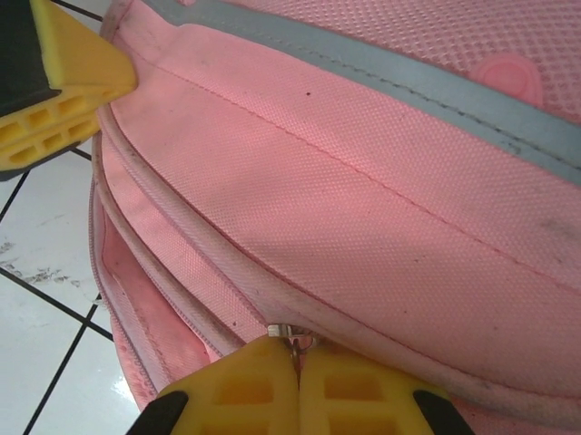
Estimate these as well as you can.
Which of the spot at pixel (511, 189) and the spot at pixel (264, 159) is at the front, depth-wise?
The spot at pixel (511, 189).

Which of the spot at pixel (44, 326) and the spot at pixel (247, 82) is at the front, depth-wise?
The spot at pixel (247, 82).

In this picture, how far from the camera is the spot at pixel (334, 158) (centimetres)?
9.3 centimetres.

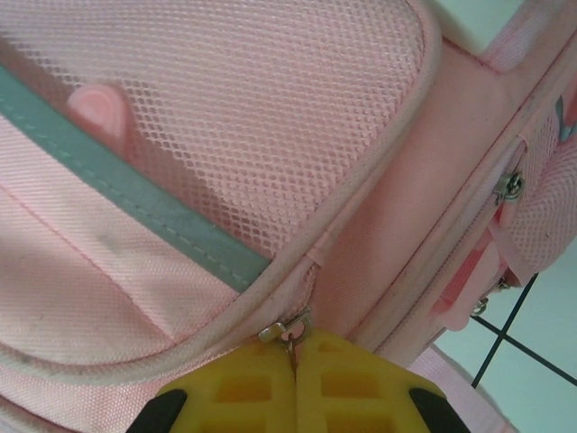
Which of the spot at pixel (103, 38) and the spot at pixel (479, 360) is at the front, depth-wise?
The spot at pixel (103, 38).

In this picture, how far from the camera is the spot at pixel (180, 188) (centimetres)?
8.8 centimetres.

